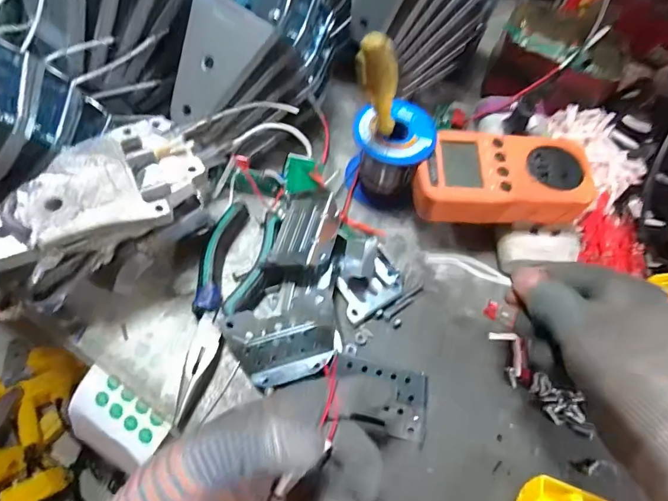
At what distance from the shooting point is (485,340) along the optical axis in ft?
1.030

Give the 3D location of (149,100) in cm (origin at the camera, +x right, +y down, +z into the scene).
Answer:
(-14.7, -12.0, 34.1)

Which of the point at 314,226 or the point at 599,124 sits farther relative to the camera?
the point at 599,124

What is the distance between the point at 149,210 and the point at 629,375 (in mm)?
258

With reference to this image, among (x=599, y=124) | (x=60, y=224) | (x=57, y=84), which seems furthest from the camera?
(x=599, y=124)

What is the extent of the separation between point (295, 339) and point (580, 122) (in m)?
0.325

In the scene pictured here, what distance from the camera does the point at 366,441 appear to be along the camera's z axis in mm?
210

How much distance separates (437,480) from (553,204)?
0.680 feet

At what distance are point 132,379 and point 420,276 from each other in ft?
0.720

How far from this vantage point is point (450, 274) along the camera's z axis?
33.9cm

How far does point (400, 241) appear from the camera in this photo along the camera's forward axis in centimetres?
35.0

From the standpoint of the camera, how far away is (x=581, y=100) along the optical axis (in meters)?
0.398

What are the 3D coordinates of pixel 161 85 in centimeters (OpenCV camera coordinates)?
(-13.7, -13.1, 34.1)

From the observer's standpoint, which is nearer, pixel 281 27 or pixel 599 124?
pixel 281 27

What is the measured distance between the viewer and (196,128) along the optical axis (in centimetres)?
30.4

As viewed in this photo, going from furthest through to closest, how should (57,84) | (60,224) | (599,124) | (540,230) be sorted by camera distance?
(599,124) → (540,230) → (57,84) → (60,224)

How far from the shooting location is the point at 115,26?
0.926 feet

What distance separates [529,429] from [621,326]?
0.382 ft

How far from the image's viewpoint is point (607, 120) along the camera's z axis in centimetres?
38.9

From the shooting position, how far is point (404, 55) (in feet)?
1.188

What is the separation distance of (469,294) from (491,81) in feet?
0.706

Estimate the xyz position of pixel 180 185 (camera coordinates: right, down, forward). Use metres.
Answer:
(-0.095, -0.040, 0.265)

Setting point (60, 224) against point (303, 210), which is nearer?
point (60, 224)
